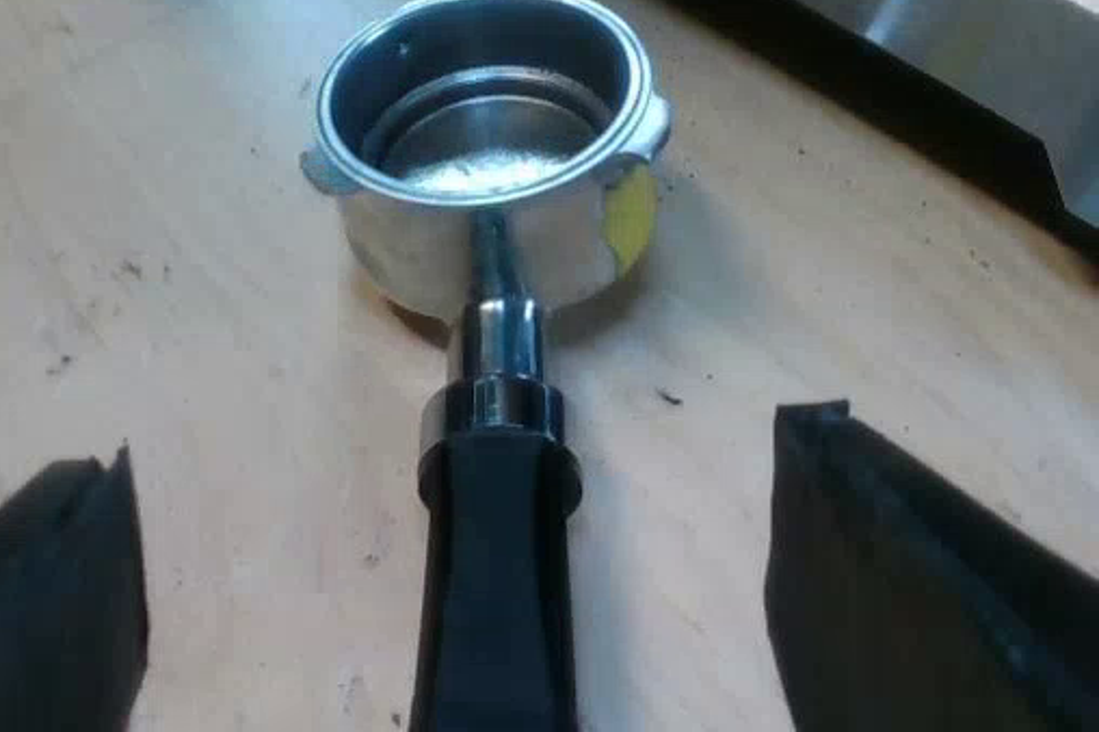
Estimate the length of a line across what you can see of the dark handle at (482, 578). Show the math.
Actual span ≈ 2.0 cm
Endpoints: (426, 578), (567, 580)
Span in the image = √((567 - 426)² + (580 - 578)²) = 141 px
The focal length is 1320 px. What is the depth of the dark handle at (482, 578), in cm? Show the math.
Depth = focal length · actual span / span in the image = 1320 · 2.0 / 141 = 18.7 cm
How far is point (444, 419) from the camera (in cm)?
20.8
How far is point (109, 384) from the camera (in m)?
0.240
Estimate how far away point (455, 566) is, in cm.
18.7
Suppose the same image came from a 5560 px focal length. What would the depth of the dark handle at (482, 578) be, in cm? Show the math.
Depth = focal length · actual span / span in the image = 5560 · 2.0 / 141 = 78.9 cm
